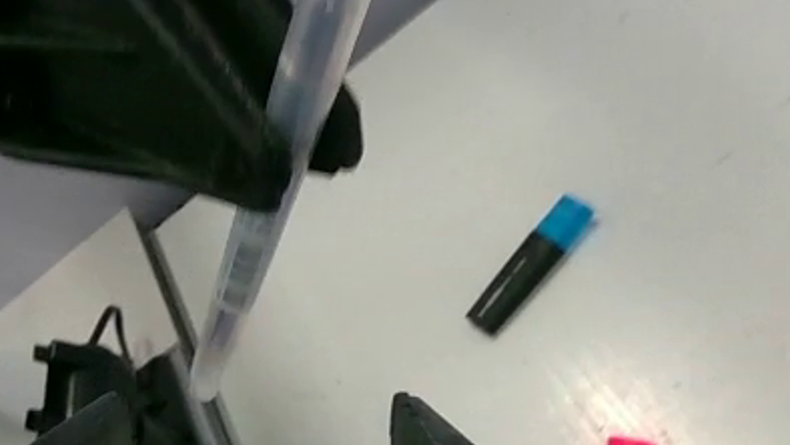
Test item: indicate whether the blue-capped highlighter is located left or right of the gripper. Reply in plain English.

To line up with the blue-capped highlighter, the gripper must shift right.

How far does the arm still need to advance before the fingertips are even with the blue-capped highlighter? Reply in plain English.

The gripper's remaining advance to be level with the blue-capped highlighter is 29.0 cm.

